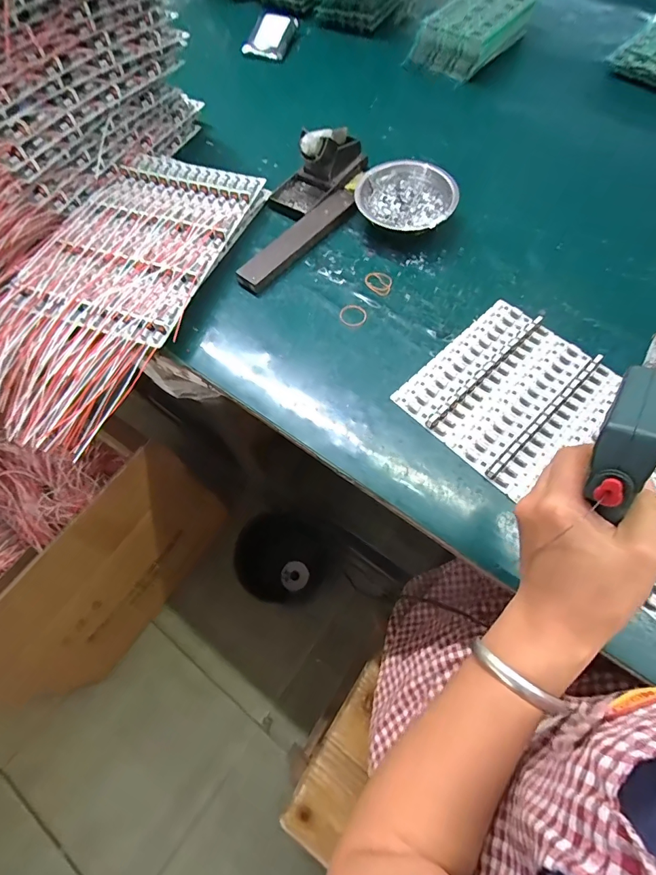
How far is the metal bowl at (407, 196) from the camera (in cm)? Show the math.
Endpoints: (354, 196), (460, 196)
Real span ≈ 13.9 cm
Span in pixels = 460 − 354 = 106 px
Focal length ≈ 420 px
Distance = focal length × real span ÷ span in pixels = 420 × 13.9 ÷ 106 = 55.1 cm
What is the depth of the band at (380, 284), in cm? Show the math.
Endpoints: (363, 281), (392, 281)
Real span ≈ 3.6 cm
Span in pixels = 392 − 363 = 29 px
Distance = focal length × real span ÷ span in pixels = 420 × 3.6 ÷ 29 = 52.1 cm
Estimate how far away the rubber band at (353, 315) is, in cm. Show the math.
Endpoints: (338, 316), (367, 316)
Real span ≈ 3.4 cm
Span in pixels = 367 − 338 = 29 px
Distance = focal length × real span ÷ span in pixels = 420 × 3.4 ÷ 29 = 49.2 cm
